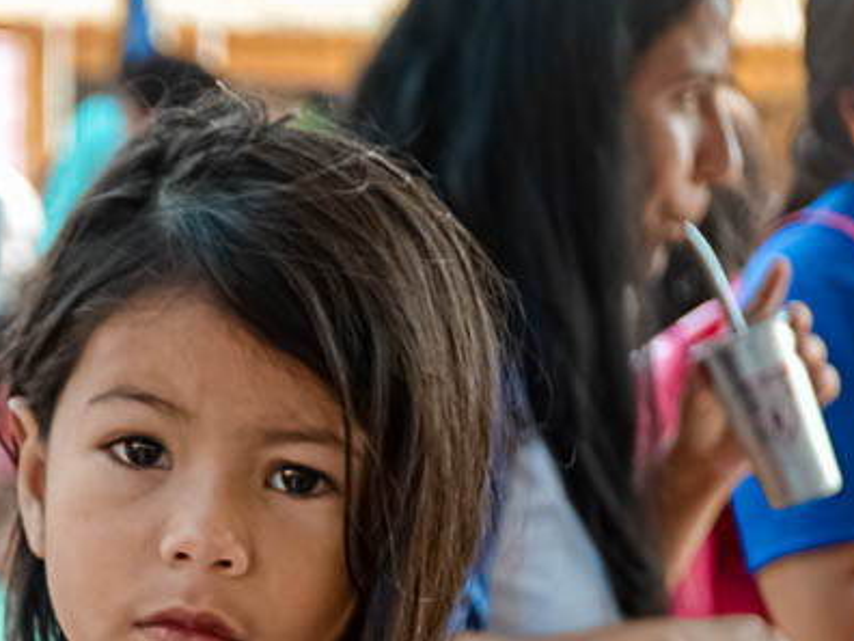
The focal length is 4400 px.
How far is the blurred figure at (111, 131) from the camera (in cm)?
681.0
